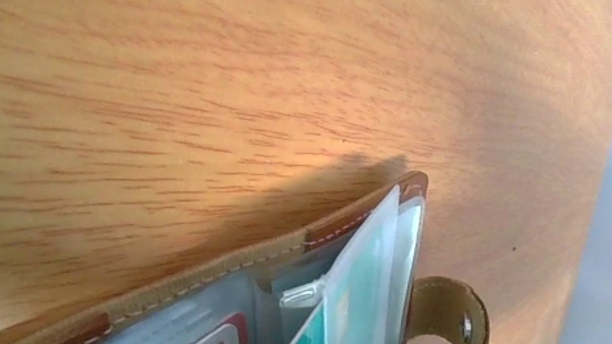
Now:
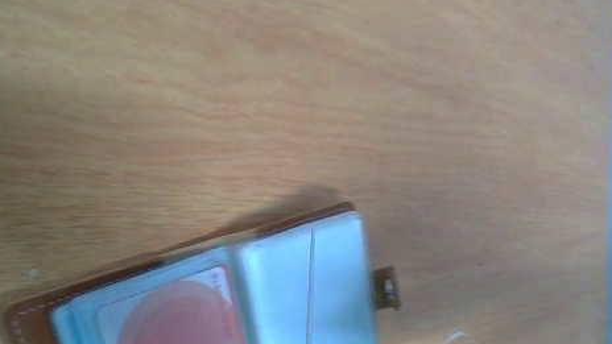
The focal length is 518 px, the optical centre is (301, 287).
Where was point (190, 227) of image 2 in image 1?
[169, 230]
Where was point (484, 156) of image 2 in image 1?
[547, 103]
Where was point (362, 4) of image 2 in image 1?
out of view
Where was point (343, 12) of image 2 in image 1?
out of view
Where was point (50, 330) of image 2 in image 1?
out of view
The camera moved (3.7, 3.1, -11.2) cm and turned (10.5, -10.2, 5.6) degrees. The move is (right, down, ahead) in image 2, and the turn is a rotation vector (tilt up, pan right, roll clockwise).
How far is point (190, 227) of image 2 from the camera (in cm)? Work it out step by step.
In image 1: (169, 230)
Lens distortion: small
Corrected for the turn = (169, 230) rotated by (-10.5, 10.2, -5.6) degrees = (264, 334)
Parallax in y = 334 − 227 = 107 px
Pixels from centre = 334 − 287 = 47 px
Depth = (focal length × move down − pixels from centre × move ahead) ÷ parallax = (518 × 3.1 − 47 × (-11.2)) ÷ 107 = (1605.8 − (-526.4)) ÷ 107 = 2132.2 ÷ 107 = 19.9 cm
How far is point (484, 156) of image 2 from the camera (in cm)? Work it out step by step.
In image 1: (547, 103)
Lens distortion: small
Corrected for the turn = (547, 103) rotated by (-10.5, 10.2, -5.6) degrees = (638, 163)
Parallax in x = 638 − 484 = 154 px
Pixels from centre = 638 − 301 = 337 px
Depth = (focal length × move right − pixels from centre × move ahead) ÷ parallax = (518 × 3.7 − 337 × (-11.2)) ÷ 154 = (1916.6 − (-3774.4)) ÷ 154 = 5691 ÷ 154 = 37.0 cm
